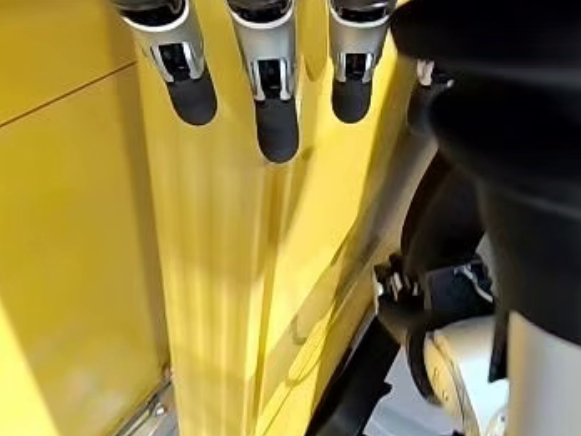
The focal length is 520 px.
| pixel column 344, row 216 distance to camera | 30.7 centimetres |
| pixel column 284, row 212 distance to camera | 23.4 centimetres |
| pixel column 254, row 308 distance to camera | 25.7 centimetres |
| pixel column 566, row 308 distance to camera | 6.5 centimetres |
| pixel column 65, row 49 distance to camera | 59.1 centimetres |
| pixel column 551, row 426 distance to camera | 8.1 centimetres |
| pixel column 478, row 264 depth value | 29.6 centimetres |
| pixel column 551, row 426 distance from pixel column 478, row 264 | 22.6 centimetres |
